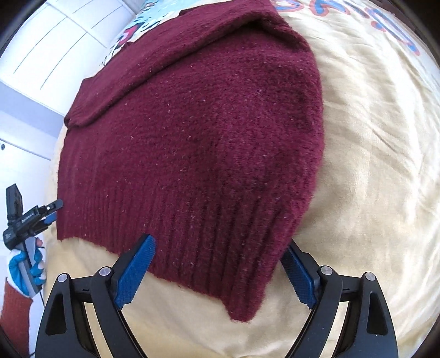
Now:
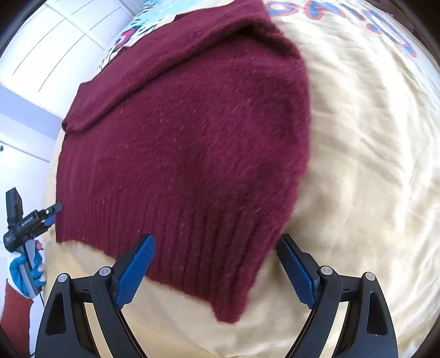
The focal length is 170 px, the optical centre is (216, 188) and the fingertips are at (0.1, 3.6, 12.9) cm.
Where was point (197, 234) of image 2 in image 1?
[210, 226]
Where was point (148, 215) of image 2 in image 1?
[155, 208]
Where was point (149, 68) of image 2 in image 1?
[155, 60]
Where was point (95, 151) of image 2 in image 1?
[98, 144]
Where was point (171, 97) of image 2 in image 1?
[178, 87]
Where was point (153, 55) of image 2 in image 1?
[159, 48]
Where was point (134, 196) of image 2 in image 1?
[140, 188]
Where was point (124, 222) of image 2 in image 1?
[129, 216]
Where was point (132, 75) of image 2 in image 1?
[137, 67]
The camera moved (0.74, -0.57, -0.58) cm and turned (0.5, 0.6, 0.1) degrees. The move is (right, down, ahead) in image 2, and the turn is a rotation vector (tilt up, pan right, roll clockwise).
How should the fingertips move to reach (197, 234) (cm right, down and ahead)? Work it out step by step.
Match in image 1: (210, 226)
Lens distortion: small
Corrected for the turn = (210, 226) rotated by (-0.5, -0.6, -0.1) degrees = (208, 228)
Disparity in x = 208 - 197 = 11 px
Pixels from centre = 208 - 216 = -8 px
Depth = (focal length * move right - pixels from centre * move ahead) / disparity = (170 * 0.74 - (-8) * (-0.58)) / 11 = (125.8 - 4.64) / 11 = 121.16 / 11 = 11.0 cm
Right of the camera = (x - centre x) * depth / focal length = (197 - 216) * 11.0 / 170 = -1.2 cm
Down from the camera = (y - centre y) * depth / focal length = (234 - 188) * 11.0 / 170 = 3.0 cm
Offset = (right, down, depth) - fingertips = (-1.2, 3.0, 11.0) - (0.1, 3.6, 12.9) = (-1.3, -0.6, -1.9) cm
Between the fingers? maybe
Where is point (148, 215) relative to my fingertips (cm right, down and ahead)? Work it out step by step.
Match in image 1: (155, 208)
Lens distortion: small
Corrected for the turn = (155, 208) rotated by (-0.5, -0.6, -0.1) degrees = (153, 210)
Disparity in x = 153 - 148 = 5 px, too small to triangulate
Estimated depth ~ 13.8 cm
Right of the camera ~ -5.9 cm
Down from the camera ~ 2.3 cm
Offset = (right, down, depth) - fingertips = (-5.9, 2.3, 13.8) - (0.1, 3.6, 12.9) = (-6.0, -1.3, 0.9) cm
Between the fingers? no
